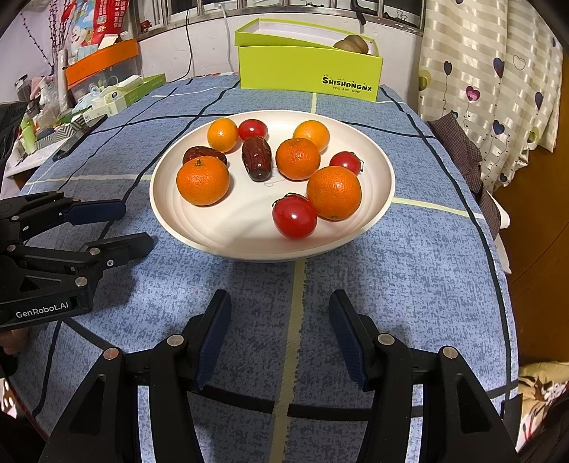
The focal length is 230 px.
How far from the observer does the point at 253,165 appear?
0.170 meters

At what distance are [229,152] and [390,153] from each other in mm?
174

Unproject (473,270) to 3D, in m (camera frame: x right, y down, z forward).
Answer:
(0.146, 0.029, 0.129)

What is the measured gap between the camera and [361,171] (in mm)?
186

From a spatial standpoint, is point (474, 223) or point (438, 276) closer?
point (438, 276)

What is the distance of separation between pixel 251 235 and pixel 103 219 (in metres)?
0.131

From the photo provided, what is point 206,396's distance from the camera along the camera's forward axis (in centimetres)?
8.7

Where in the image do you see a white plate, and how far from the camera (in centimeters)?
[213, 234], 14.9 centimeters

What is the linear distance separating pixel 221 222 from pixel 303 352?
0.332 ft

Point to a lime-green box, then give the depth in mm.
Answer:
(306,72), 348 mm

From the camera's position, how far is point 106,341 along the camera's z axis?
0.319ft

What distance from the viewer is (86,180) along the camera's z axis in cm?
20.6

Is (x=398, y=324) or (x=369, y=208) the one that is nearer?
(x=398, y=324)

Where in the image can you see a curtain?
[495, 73]

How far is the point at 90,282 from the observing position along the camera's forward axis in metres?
0.084

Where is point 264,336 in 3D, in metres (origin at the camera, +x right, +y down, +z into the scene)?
(-0.010, 0.054, 0.109)

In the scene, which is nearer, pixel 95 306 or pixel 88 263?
pixel 88 263

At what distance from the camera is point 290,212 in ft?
0.442

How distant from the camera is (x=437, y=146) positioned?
0.800 ft

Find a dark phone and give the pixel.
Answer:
(81, 137)

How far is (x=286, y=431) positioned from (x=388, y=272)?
0.361 feet
